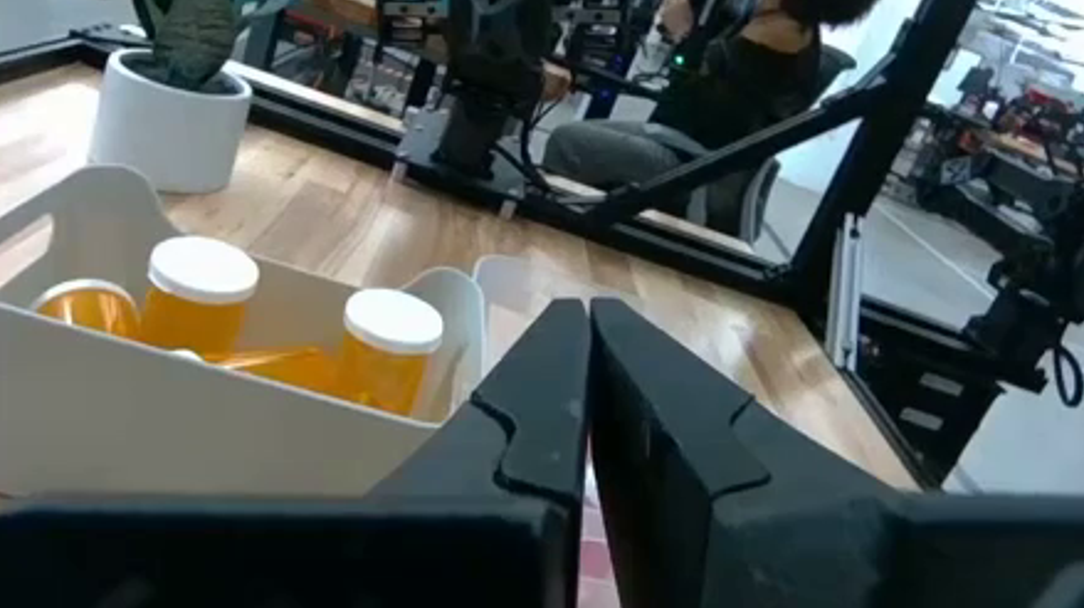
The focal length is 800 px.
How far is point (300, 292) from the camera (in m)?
0.39
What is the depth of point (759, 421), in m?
0.07
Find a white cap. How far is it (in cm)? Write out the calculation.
Position in the image: (201, 268)
Opposite edges: (150, 257), (256, 283)
Apparent span = sqrt((256 - 150)^2 + (283 - 257)^2) = 109 px
Real span ≈ 4.5 cm
Depth = focal length * real span / apparent span = 800 * 4.5 / 109 = 33.0 cm
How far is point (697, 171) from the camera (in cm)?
77.0
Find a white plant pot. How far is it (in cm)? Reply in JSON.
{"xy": [166, 129], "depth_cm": 54.7}
